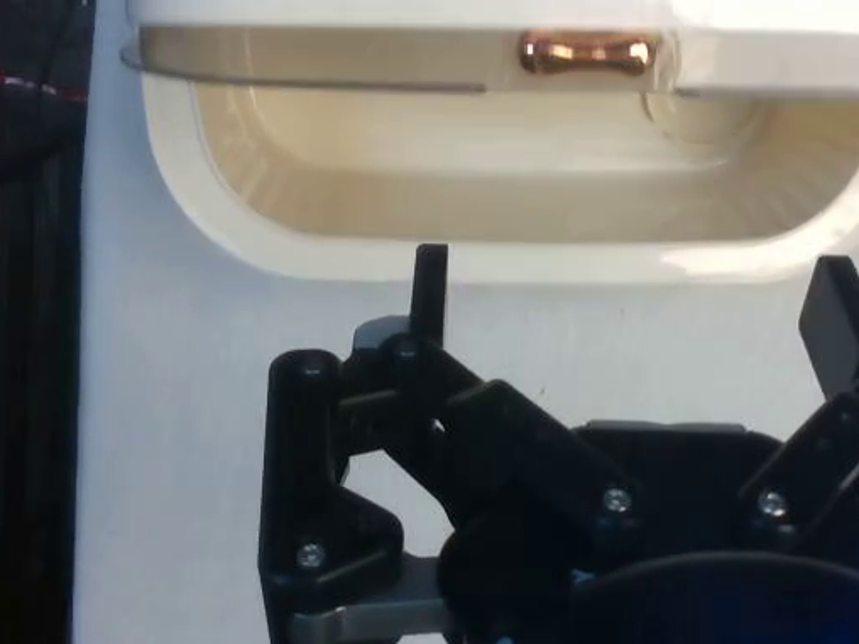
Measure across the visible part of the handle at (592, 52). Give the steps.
True size ≈ 4.3 cm
Endpoints: (519, 51), (653, 54)
Apparent size = sqrt((653 - 519)^2 + (54 - 51)^2) = 134 px
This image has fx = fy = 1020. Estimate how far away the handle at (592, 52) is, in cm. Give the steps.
Depth = focal length * true size / apparent size = 1020 * 4.3 / 134 = 32.7 cm
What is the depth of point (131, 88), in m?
0.585
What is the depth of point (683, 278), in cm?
49.7
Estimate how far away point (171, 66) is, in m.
0.341
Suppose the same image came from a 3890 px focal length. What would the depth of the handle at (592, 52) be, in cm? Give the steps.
Depth = focal length * true size / apparent size = 3890 * 4.3 / 134 = 124.8 cm
